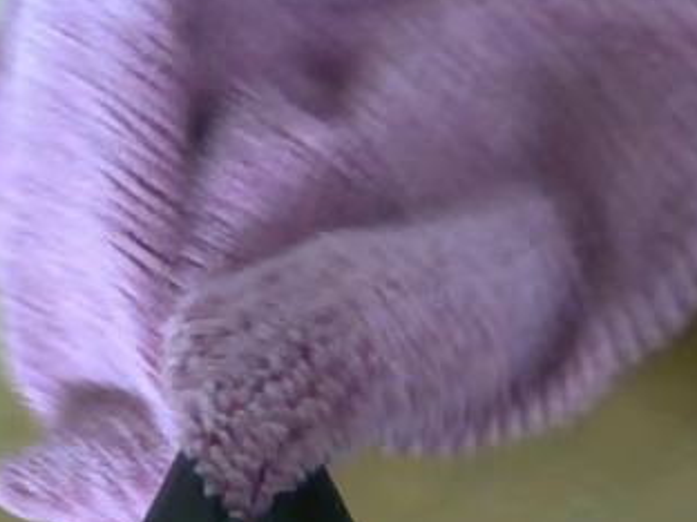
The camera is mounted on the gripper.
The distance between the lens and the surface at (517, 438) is 13.4 centimetres.
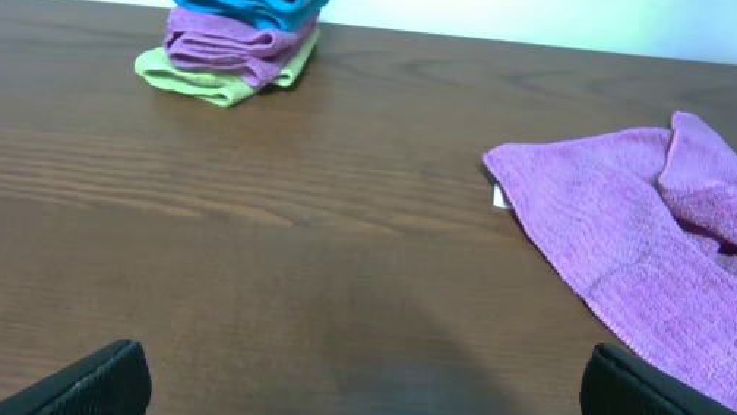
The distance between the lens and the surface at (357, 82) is 48.0 centimetres.
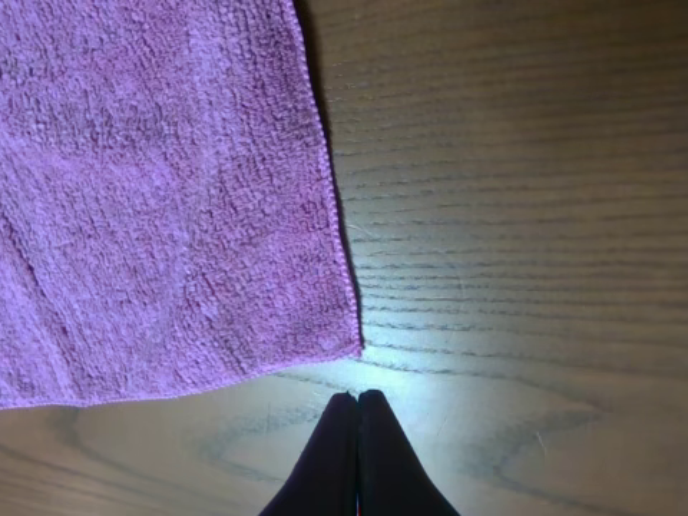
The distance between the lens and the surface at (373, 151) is 16.4 centimetres.
